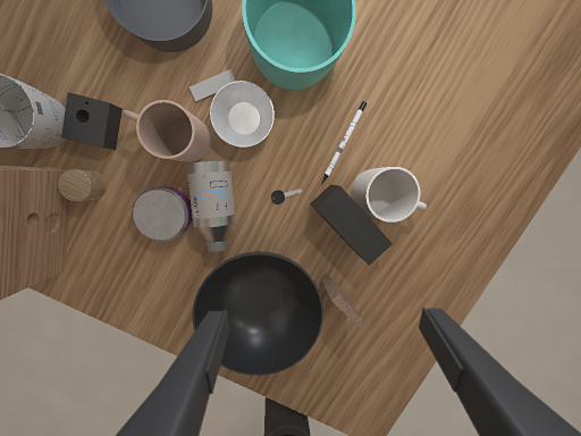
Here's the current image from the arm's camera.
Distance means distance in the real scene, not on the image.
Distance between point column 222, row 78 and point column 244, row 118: 6.7 cm
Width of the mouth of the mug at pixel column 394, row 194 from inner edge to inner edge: 7.3 cm
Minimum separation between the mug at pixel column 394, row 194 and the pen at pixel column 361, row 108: 4.3 cm
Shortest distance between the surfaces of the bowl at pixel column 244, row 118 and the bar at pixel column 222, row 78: 2.2 cm
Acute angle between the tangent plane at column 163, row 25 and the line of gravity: 90°
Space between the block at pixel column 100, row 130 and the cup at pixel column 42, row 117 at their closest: 0.8 cm
